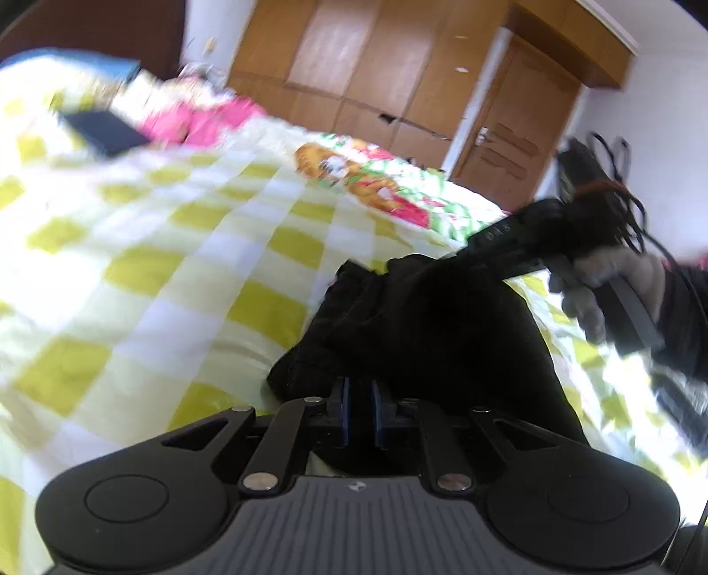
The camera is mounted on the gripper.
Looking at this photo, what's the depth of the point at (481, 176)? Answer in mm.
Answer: 2578
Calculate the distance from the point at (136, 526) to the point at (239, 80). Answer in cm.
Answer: 239.8
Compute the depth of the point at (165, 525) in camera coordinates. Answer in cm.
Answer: 4.1
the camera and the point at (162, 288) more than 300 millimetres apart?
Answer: No.
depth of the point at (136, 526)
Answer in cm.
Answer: 3.9
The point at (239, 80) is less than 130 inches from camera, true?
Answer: Yes.
